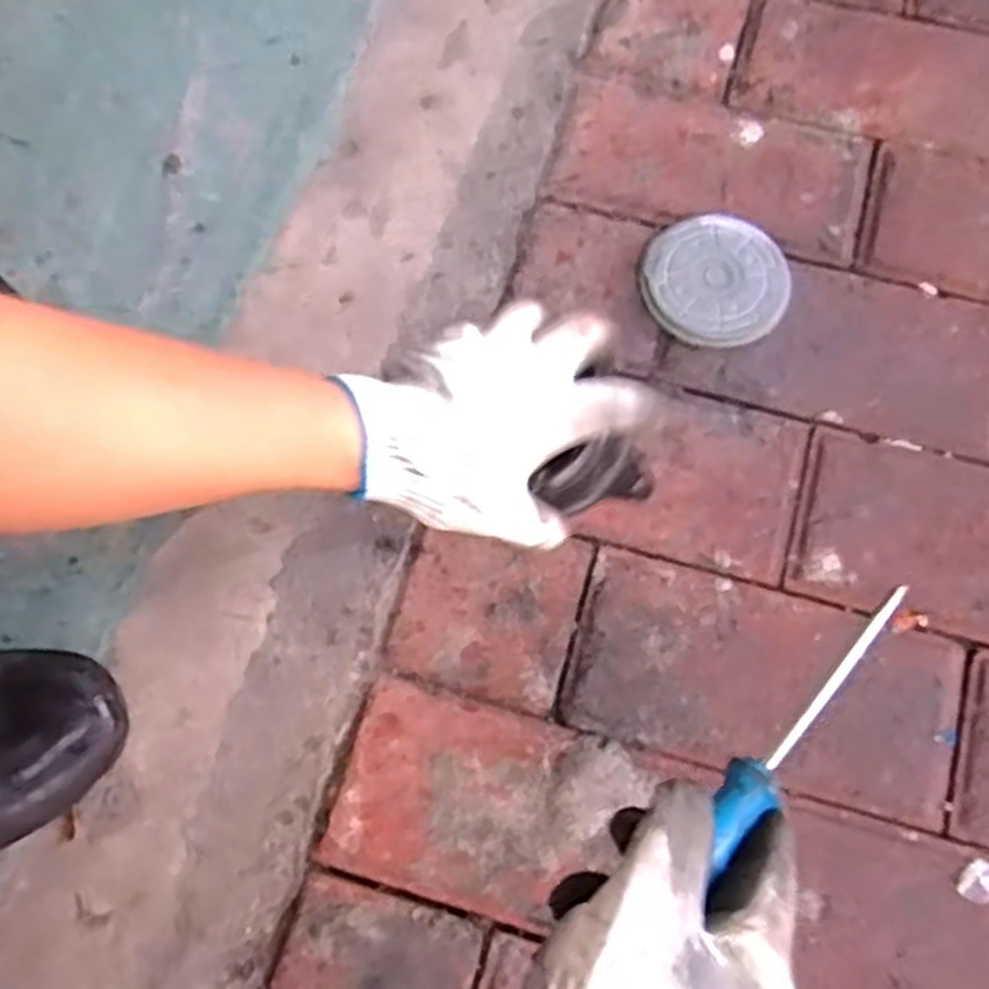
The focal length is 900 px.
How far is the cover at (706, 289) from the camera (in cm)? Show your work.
Edge pixels: (638, 281), (792, 281)
Real size ≈ 10.5 cm
Size in the image = 792 - 638 = 154 px
Depth = focal length * real size / size in the image = 900 * 10.5 / 154 = 61.4 cm
